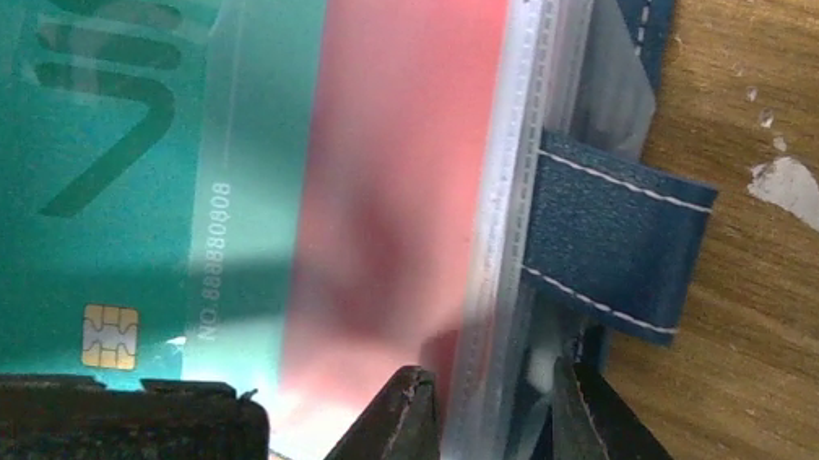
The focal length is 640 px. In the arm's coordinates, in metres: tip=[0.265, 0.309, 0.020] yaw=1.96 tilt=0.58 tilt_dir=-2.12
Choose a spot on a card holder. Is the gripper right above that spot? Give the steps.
Card holder: at (616, 225)
Going straight down, the gripper lands at: (498, 401)
Offset right in the image ≈ 0.020 m
Offset up in the image ≈ 0.027 m
Image right, in the arm's axes = (cos(yaw), sin(yaw)) = (cos(1.96), sin(1.96)) = (-0.379, 0.925)
Image up, in the arm's axes = (-sin(yaw), cos(yaw)) = (-0.925, -0.379)
Move = offset right × image right + offset up × image up = 0.020 × (-0.379, 0.925) + 0.027 × (-0.925, -0.379) = (-0.033, 0.008) m
Target = tip + move = (0.265, 0.309) + (-0.033, 0.008) = (0.232, 0.317) m
Distance to move = √((-0.033)² + 0.008²) = 0.034 m
Lined up (within 0.02 m)? 0.034 ≥ 0.02, so no
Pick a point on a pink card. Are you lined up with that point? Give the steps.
Pink card: at (418, 5)
Going straight down, the gripper lands at: (498, 401)
Offset right in the image ≈ -0.007 m
Offset up in the image ≈ 0.058 m
Image right, in the arm's axes = (cos(yaw), sin(yaw)) = (cos(1.96), sin(1.96)) = (-0.379, 0.925)
Image up, in the arm's axes = (-sin(yaw), cos(yaw)) = (-0.925, -0.379)
Move = offset right × image right + offset up × image up = -0.007 × (-0.379, 0.925) + 0.058 × (-0.925, -0.379) = (-0.051, -0.028) m
Target = tip + move = (0.265, 0.309) + (-0.051, -0.028) = (0.214, 0.281) m
Distance to move = √((-0.051)² + (-0.028)²) = 0.058 m
Lined up (within 0.02 m)? 0.058 ≥ 0.02, so no
